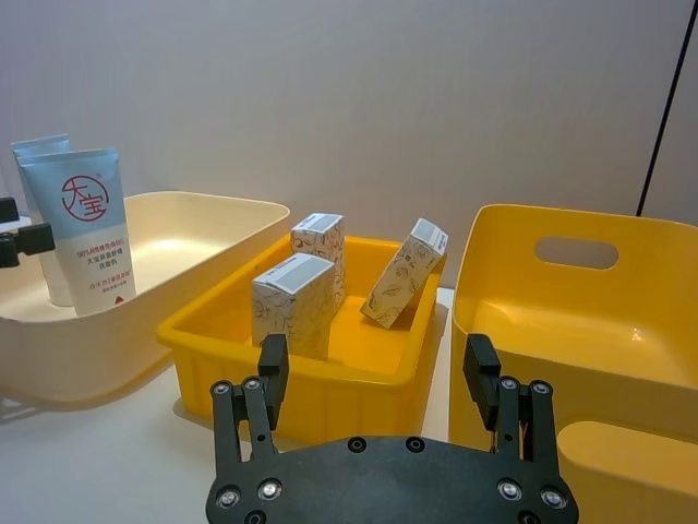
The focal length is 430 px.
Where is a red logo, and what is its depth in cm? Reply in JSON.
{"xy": [85, 201], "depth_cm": 35.8}
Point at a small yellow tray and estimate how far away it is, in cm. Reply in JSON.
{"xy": [369, 390], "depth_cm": 24.5}
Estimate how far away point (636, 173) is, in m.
0.422
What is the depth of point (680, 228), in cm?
39.9
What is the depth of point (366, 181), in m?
0.526
